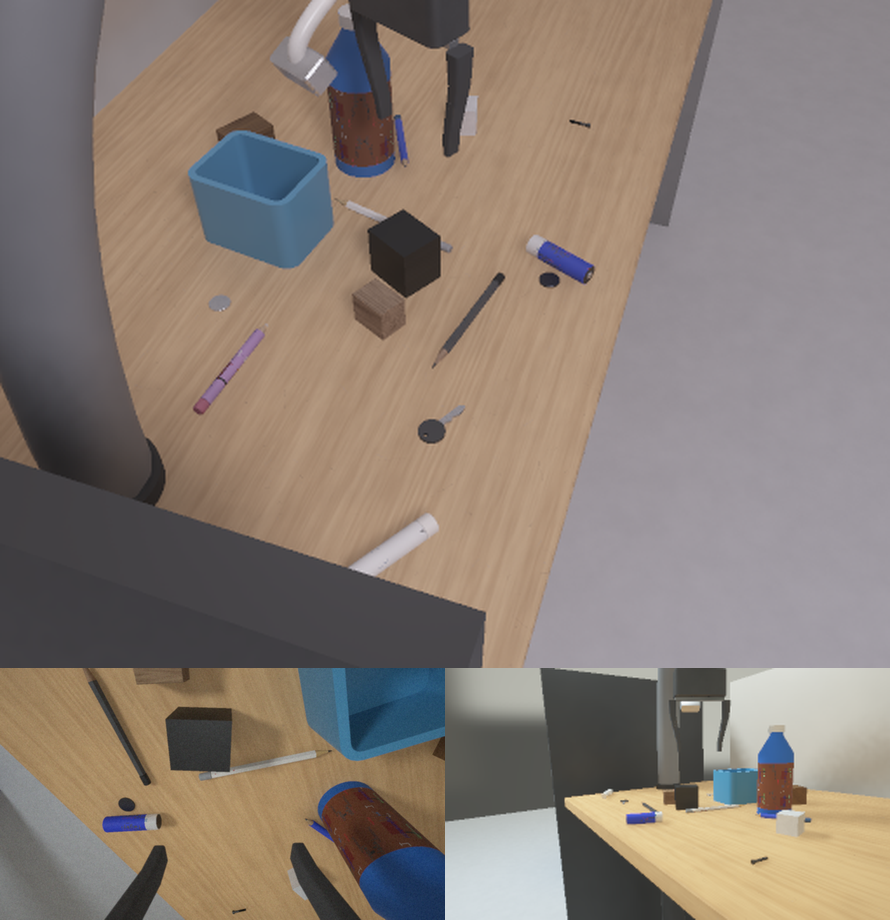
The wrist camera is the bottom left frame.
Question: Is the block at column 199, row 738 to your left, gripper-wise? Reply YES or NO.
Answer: YES

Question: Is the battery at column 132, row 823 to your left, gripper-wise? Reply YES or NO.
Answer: YES

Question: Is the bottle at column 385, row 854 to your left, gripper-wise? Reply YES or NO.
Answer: NO

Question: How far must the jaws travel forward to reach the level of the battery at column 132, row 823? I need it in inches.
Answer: 4.7 in

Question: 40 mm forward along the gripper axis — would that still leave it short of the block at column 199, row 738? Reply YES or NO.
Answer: YES

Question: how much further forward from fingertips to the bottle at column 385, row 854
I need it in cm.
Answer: 2.4 cm

